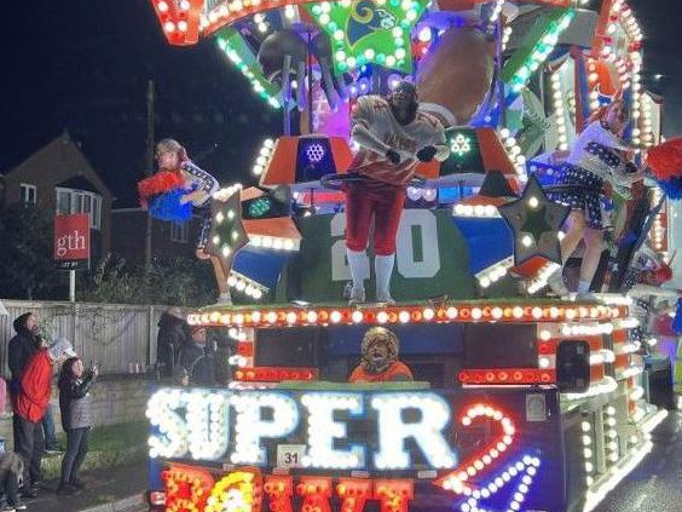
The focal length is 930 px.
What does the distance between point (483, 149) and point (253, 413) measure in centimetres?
320

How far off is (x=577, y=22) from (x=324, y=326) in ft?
17.8

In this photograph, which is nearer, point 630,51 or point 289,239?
point 289,239

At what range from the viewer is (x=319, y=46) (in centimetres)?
857

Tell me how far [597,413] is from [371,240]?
6.84 feet

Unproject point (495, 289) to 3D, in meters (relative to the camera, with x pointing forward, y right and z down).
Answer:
(7.18, 1.20, 0.26)

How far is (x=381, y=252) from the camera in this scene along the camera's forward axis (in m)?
6.58

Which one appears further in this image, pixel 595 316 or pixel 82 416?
pixel 82 416

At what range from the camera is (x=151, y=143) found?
24.1 metres

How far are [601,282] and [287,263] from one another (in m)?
3.09

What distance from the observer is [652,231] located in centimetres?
1347

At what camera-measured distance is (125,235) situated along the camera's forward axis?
136ft

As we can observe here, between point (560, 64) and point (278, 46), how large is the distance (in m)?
3.49

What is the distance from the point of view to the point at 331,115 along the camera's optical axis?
9125 millimetres

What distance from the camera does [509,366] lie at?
20.8 feet

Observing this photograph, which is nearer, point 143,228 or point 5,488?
point 5,488

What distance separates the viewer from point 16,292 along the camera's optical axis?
2639 cm

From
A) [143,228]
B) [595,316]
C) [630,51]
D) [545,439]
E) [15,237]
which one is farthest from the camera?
[143,228]

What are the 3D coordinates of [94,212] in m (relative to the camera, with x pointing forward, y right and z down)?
(37.28, -9.81, -1.73)

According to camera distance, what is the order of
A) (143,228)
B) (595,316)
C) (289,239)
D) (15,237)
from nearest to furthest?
(595,316) → (289,239) → (15,237) → (143,228)

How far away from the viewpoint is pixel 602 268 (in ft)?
27.9

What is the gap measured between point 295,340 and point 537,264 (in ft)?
6.08

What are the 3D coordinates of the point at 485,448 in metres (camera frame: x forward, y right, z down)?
(4.85, 0.76, 1.01)
